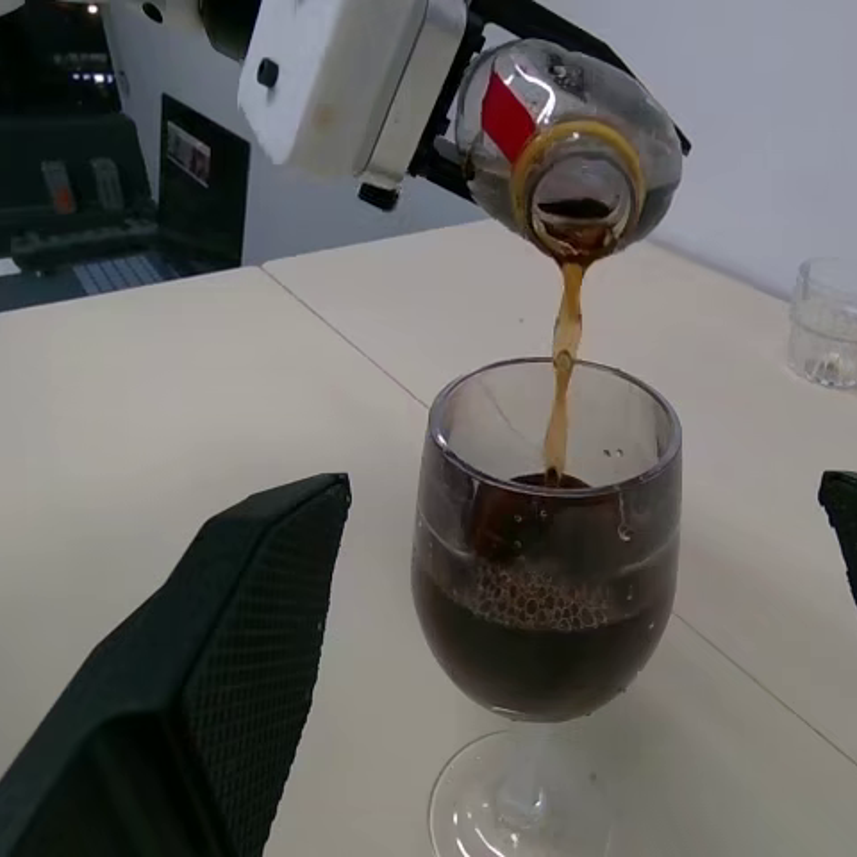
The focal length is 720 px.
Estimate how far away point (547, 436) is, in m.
0.196
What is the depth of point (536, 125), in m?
0.136
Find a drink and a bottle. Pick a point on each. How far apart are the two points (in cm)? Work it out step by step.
Drink: pixel (543, 625), depth ≈ 16.1 cm
Bottle: pixel (570, 150), depth ≈ 13.5 cm
Offset across the image ≈ 9.7 cm
Depth offset = 16.1 - 13.5 = 2.6 cm
Distance = √(offset across the image² + depth offset²) = √(9.7² + 2.6²) = 10.0 cm
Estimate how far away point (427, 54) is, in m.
0.136
